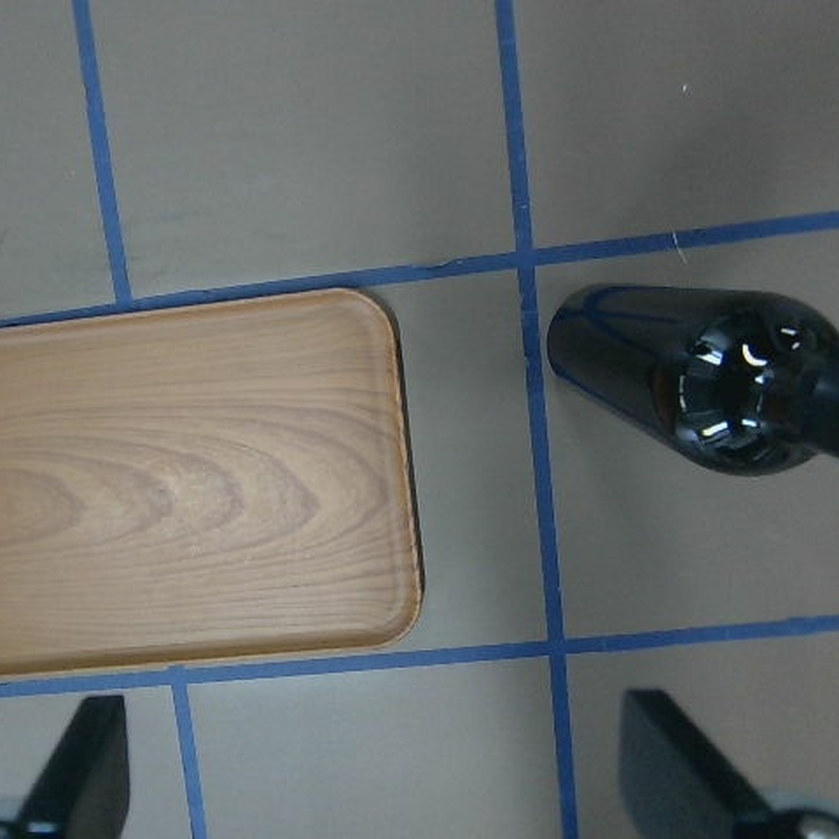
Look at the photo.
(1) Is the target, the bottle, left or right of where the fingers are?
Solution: right
